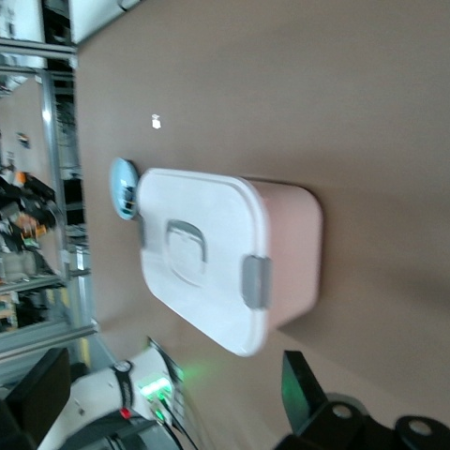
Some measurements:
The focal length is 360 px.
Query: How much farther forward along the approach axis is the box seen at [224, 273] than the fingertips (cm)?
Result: The box seen at [224, 273]: 30.2cm.
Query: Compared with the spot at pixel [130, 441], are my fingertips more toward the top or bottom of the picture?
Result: The fingertips are closer to the top edge than the spot at pixel [130, 441].
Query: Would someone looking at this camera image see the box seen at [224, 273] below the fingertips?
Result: No.
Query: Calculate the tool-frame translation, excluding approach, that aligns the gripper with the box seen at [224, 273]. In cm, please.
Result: Shift 4.0cm right and 3.6cm down.
